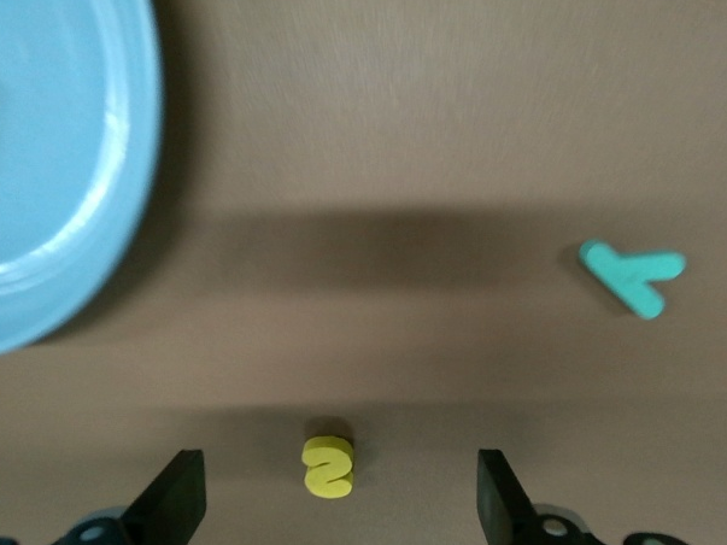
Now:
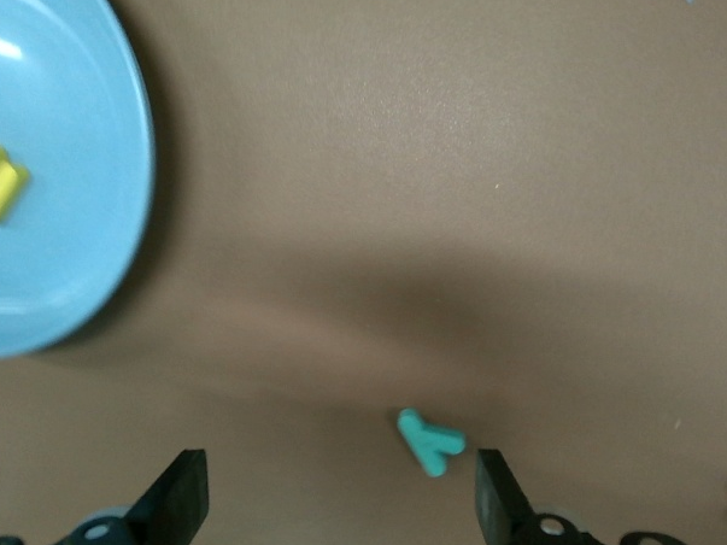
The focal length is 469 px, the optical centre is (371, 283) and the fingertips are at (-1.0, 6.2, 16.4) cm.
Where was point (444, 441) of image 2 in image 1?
[655, 264]
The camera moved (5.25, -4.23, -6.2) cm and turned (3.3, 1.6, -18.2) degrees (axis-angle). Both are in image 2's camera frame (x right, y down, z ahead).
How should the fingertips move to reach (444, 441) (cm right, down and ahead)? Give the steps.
Match in image 1: (655, 264)
Lens distortion: small
With the camera's turn undone = (655, 264) rotated by (-3.3, -1.6, 18.2) degrees = (627, 377)
Shift in x = 627 - 444 = 183 px
Pixels from centre = 627 - 371 = 256 px
Depth = (focal length * move right - pixels from centre * move ahead) / shift = (469 * 5.25 - 256 * (-6.2)) / 183 = (2462.25 - (-1587.2)) / 183 = 4049.45 / 183 = 22.1 cm
Right of the camera = (x - centre x) * depth / focal length = (444 - 371) * 22.1 / 469 = 3.4 cm
Down from the camera = (y - centre y) * depth / focal length = (441 - 283) * 22.1 / 469 = 7.4 cm
From the fingertips = (right, down, depth) - fingertips = (3.4, 7.4, 22.1) - (-1.0, 6.2, 16.4) = (4.4, 1.2, 5.7) cm
Between the fingers? no
